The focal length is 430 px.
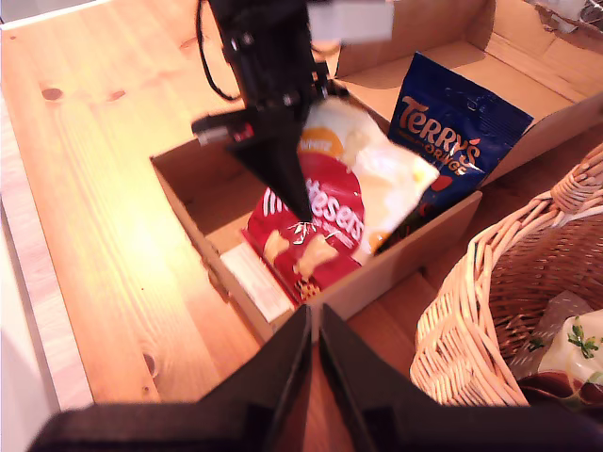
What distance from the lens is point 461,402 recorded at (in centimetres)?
21.9

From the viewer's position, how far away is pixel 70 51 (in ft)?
2.017

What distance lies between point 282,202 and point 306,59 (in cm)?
10.7

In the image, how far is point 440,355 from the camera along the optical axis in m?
0.235

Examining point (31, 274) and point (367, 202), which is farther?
point (31, 274)

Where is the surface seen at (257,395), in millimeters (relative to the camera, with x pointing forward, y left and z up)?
(80, 9, -31)

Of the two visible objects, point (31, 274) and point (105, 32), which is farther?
point (105, 32)

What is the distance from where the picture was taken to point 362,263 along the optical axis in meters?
0.312

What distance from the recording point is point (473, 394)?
20.7 cm

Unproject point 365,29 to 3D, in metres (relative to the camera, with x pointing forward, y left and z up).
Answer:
(0.260, -0.035, 0.121)

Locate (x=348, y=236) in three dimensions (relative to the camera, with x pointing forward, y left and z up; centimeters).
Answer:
(31.8, -3.0, -0.6)

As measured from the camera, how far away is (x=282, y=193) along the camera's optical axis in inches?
12.59

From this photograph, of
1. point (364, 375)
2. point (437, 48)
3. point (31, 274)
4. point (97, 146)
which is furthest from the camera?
point (437, 48)

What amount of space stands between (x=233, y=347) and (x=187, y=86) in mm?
367

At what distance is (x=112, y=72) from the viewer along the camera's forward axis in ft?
1.901

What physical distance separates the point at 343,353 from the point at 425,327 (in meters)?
0.177

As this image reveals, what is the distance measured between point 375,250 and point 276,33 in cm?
16.2

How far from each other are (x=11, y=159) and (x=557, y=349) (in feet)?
1.794

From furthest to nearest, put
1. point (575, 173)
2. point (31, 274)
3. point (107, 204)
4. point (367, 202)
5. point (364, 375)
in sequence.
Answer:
point (107, 204), point (31, 274), point (367, 202), point (575, 173), point (364, 375)

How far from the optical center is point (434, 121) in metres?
0.341

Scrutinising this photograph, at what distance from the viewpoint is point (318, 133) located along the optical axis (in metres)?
0.330

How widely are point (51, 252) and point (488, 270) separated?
1.224 ft

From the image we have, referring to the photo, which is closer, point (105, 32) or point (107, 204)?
point (107, 204)
